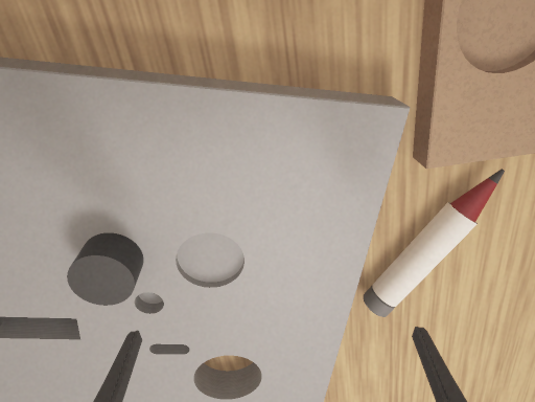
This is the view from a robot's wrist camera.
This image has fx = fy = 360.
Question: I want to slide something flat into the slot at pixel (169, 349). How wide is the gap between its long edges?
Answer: about 0.007 m

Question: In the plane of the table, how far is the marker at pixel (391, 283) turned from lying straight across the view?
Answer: about 59 deg

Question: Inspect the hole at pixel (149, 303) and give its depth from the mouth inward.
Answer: about 0.006 m

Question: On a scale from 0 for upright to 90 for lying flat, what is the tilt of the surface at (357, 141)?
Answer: about 90 deg

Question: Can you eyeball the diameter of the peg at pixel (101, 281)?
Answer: about 0.024 m

